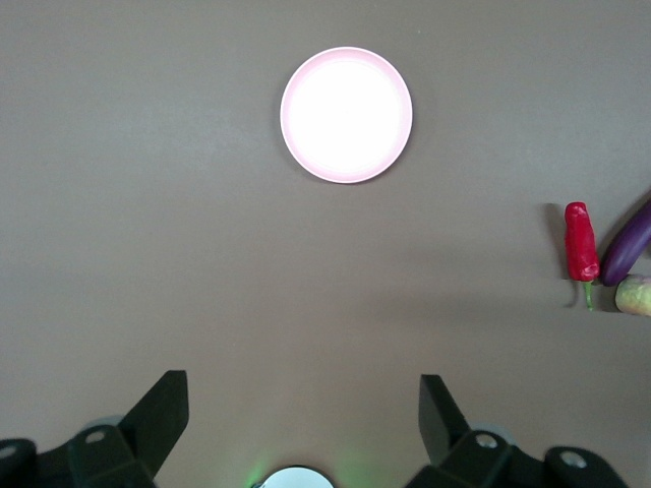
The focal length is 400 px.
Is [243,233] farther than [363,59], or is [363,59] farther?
[243,233]

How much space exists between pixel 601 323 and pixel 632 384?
127 mm

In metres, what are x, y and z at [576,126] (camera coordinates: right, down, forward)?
(0.388, -0.191, 0.613)

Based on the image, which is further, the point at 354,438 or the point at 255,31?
the point at 354,438

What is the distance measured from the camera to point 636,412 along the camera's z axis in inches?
27.01

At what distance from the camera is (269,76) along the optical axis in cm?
61.0

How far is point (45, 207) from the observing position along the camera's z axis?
2.131 feet

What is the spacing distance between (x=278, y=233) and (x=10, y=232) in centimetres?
45.2

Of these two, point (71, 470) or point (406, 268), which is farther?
point (406, 268)

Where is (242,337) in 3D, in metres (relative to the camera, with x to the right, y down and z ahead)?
(-0.148, 0.153, 0.679)

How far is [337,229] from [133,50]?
1.386ft

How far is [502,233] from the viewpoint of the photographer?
0.64m

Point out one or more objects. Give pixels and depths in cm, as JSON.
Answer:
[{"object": "pink plate", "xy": [347, 115], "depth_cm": 60.9}]

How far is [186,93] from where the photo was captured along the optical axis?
2.021 ft

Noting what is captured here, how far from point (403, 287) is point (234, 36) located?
18.84 inches

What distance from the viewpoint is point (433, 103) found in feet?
2.00

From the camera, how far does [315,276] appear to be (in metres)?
0.66

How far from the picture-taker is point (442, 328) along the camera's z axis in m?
0.67
